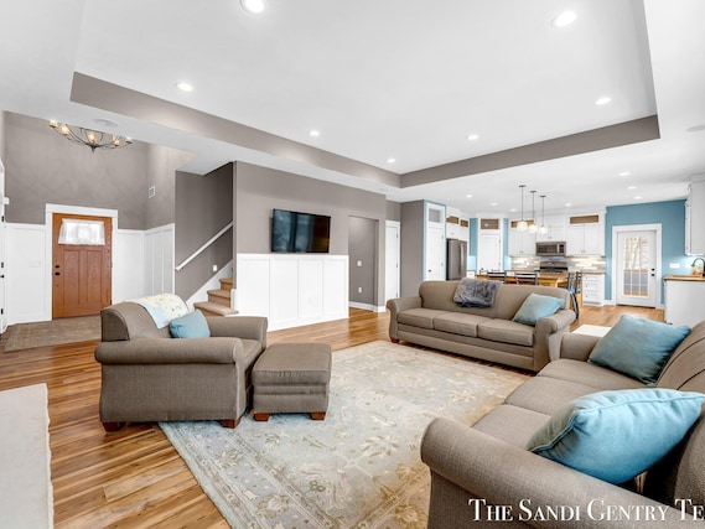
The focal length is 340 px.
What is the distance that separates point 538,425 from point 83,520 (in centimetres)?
209

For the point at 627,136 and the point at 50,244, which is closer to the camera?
the point at 627,136

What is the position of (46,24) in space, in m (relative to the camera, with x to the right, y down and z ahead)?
(-1.89, -1.49, 2.12)

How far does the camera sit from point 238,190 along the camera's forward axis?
16.2ft

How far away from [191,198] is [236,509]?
5.35 m

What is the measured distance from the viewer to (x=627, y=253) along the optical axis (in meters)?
8.29

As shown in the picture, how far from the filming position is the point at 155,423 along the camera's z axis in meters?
2.38

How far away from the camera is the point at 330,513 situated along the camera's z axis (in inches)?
61.7

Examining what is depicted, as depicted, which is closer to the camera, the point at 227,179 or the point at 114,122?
the point at 114,122

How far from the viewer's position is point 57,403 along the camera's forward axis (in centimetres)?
273

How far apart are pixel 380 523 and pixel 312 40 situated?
303 centimetres

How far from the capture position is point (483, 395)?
9.65 feet

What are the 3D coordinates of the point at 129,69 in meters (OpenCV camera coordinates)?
(-1.95, -1.70, 3.00)

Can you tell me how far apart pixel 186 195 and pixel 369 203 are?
336 cm

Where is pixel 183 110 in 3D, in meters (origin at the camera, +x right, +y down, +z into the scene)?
(-1.84, -1.68, 3.74)

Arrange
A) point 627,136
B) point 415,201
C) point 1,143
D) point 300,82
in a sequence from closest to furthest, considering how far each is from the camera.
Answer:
point 300,82
point 627,136
point 1,143
point 415,201

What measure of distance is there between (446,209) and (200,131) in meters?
6.33

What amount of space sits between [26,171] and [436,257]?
8352 millimetres

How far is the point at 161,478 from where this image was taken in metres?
1.83

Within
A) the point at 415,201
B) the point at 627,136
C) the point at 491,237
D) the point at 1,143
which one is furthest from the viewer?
the point at 491,237

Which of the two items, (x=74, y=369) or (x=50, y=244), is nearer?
(x=74, y=369)

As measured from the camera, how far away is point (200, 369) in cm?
224

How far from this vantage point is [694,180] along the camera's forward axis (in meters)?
5.29
